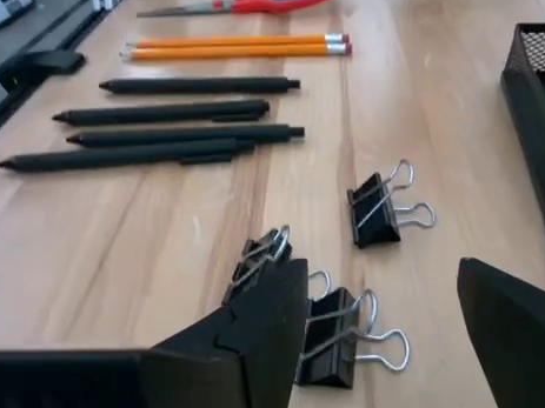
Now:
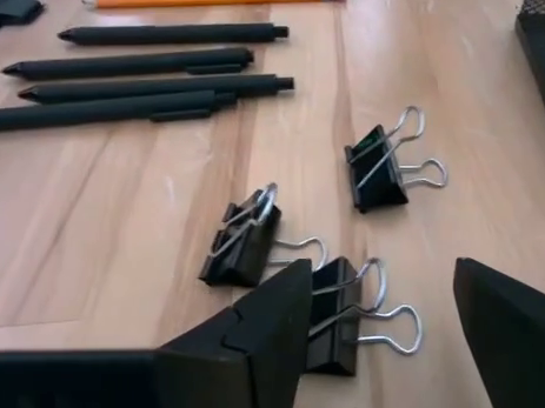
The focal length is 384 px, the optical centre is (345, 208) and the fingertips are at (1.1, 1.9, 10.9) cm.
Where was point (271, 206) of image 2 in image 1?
[285, 244]
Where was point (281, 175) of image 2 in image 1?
[292, 214]
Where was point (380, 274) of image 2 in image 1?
[375, 303]
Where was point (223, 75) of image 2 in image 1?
[242, 124]
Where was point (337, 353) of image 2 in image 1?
[336, 368]
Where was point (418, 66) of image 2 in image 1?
[413, 118]
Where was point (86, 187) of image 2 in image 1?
[124, 222]
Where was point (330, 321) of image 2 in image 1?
[330, 341]
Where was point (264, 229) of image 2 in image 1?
[278, 263]
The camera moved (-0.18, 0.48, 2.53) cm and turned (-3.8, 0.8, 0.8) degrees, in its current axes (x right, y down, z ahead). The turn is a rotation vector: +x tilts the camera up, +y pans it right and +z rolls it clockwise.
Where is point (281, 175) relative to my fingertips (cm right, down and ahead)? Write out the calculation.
Same point in image 1: (292, 214)
Lens distortion: small
Without the rotation = (292, 214) rotated by (3.8, -0.8, -0.8) degrees = (286, 189)
Disparity in y = 189 − 175 = 14 px
Pixels from centre = 189 − 208 = -19 px
Depth = (focal length × move down − pixels from centre × move ahead) ÷ disparity = (384 × 0.48 − (-19) × 2.53) ÷ 14 = (184.32 − (-48.07)) ÷ 14 = 232.39 ÷ 14 = 16.6 cm
Right of the camera = (x − centre x) × depth ÷ focal length = (281 − 345) × 16.6 ÷ 384 = -2.8 cm
Down from the camera = (y − centre y) × depth ÷ focal length = (175 − 208) × 16.6 ÷ 384 = -1.4 cm
From the fingertips = (right, down, depth) − fingertips = (-2.8, -1.4, 16.6) − (1.1, 1.9, 10.9) = (-3.9, -3.3, 5.7) cm
Between the fingers? no
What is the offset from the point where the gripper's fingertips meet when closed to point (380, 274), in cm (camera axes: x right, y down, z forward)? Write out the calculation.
Same point in image 1: (375, 303)
Lens distortion: small
Without the rotation = (375, 303) rotated by (3.8, -0.8, -0.8) degrees = (370, 276)
Disparity in x = 370 − 380 = -10 px
Pixels from centre = 370 − 345 = 25 px
Depth = (focal length × move right − pixels from centre × move ahead) ÷ disparity = (384 × (-0.18) − 25 × 2.53) ÷ (-10) = (-69.12 − 63.25) ÷ (-10) = -132.37 ÷ (-10) = 13.2 cm
Right of the camera = (x − centre x) × depth ÷ focal length = (380 − 345) × 13.2 ÷ 384 = 1.2 cm
Down from the camera = (y − centre y) × depth ÷ focal length = (274 − 208) × 13.2 ÷ 384 = 2.3 cm
From the fingertips = (right, down, depth) − fingertips = (1.2, 2.3, 13.2) − (1.1, 1.9, 10.9) = (0.1, 0.4, 2.3) cm
Between the fingers? no
